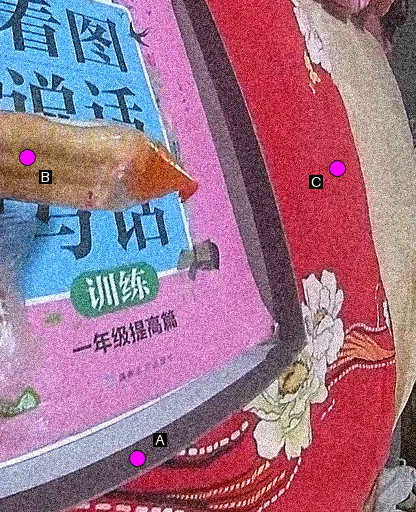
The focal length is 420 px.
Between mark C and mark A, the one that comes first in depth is mark A.
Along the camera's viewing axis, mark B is 89 mm out.
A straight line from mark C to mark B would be 442 mm long.
